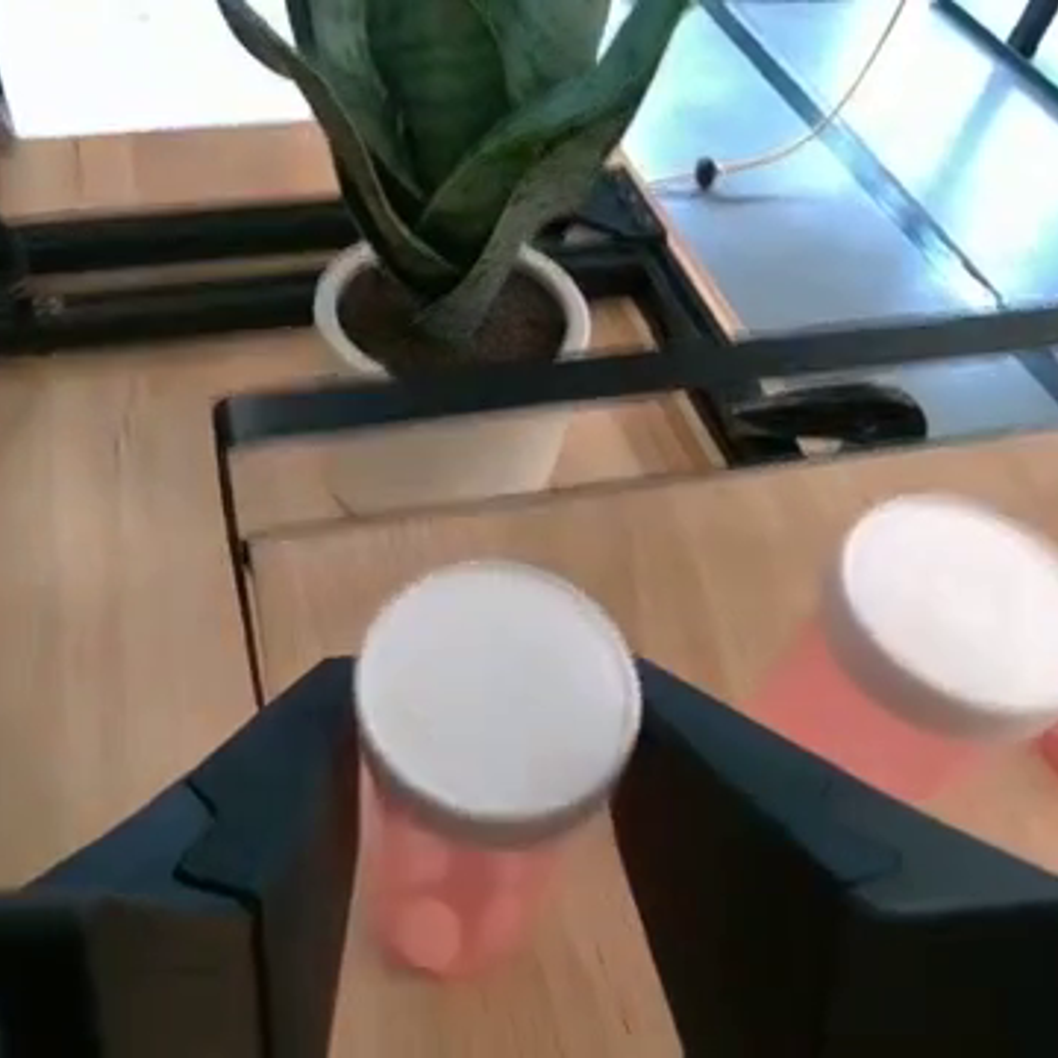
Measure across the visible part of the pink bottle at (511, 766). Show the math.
True size ≈ 2.3 cm
Endpoints: (368, 773), (624, 762)
Size in the image = √((624 − 368)² + (773 − 762)²) = 256 px
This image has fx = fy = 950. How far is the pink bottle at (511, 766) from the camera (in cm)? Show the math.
Depth = focal length × true size / size in the image = 950 × 2.3 / 256 = 8.5 cm
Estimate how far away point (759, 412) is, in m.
0.38
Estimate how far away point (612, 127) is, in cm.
24.4
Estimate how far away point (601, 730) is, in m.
0.09
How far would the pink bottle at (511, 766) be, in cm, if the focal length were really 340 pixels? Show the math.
Depth = focal length × true size / size in the image = 340 × 2.3 / 256 = 3.1 cm
